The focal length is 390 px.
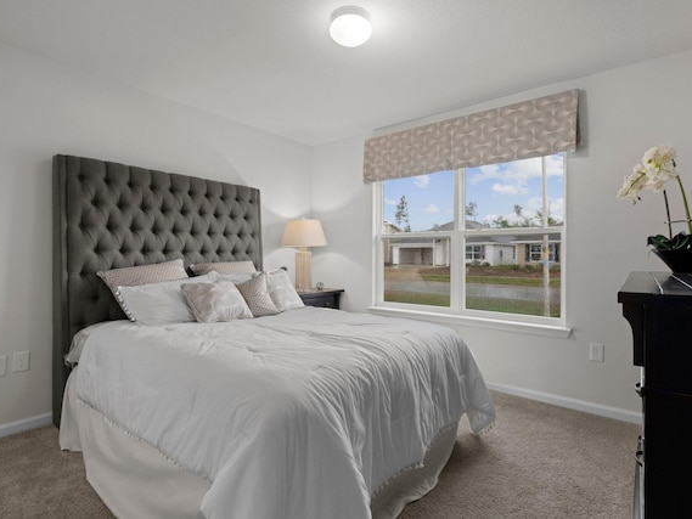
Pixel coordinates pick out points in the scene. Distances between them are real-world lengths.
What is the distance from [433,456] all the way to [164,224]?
243cm

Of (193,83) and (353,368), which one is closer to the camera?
(353,368)

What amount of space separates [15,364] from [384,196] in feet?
10.4

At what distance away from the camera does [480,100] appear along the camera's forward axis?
312cm

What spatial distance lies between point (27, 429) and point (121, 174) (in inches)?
67.8

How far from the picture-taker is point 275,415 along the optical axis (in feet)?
3.82

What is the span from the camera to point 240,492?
3.63 ft

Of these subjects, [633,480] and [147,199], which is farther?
[147,199]

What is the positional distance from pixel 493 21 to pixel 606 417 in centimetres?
260

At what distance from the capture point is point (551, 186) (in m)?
2.98

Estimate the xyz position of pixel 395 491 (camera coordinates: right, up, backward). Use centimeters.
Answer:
(22, -102, -170)

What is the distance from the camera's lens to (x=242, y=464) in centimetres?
112

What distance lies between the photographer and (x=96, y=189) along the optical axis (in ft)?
8.50

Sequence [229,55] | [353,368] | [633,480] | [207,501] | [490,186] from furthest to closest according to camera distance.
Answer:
[490,186]
[229,55]
[633,480]
[353,368]
[207,501]

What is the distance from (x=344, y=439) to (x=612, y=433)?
2.07 meters

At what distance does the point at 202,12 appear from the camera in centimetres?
202

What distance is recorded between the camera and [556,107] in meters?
2.77

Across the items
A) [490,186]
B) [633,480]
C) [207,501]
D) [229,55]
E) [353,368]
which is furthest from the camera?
[490,186]

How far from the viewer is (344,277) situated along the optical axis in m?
4.15

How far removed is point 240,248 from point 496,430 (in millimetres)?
2465

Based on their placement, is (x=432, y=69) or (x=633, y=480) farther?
(x=432, y=69)

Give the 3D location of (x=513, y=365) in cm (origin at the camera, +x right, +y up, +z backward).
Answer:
(133, -84, -306)

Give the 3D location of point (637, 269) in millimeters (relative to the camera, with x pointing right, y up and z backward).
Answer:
(1932, -64, -2537)
